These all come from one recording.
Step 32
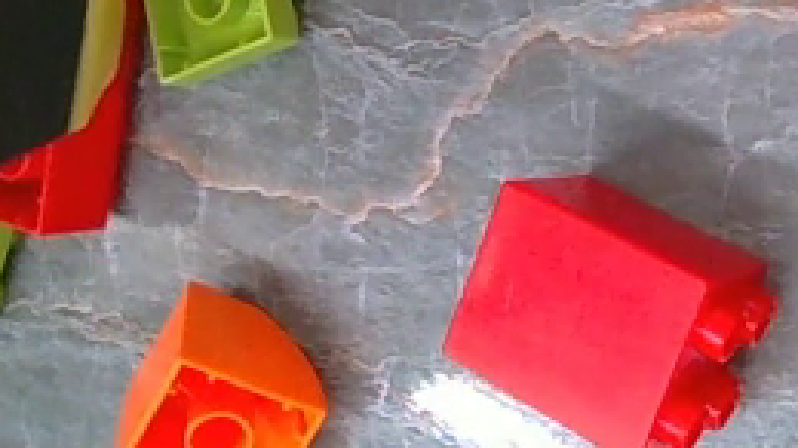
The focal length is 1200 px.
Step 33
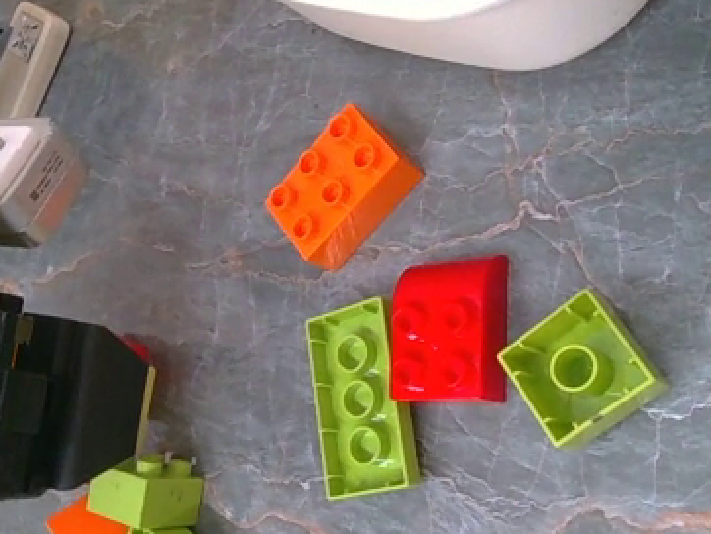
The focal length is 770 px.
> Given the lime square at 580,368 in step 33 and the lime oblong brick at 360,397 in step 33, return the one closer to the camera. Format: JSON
{"result": "lime square"}
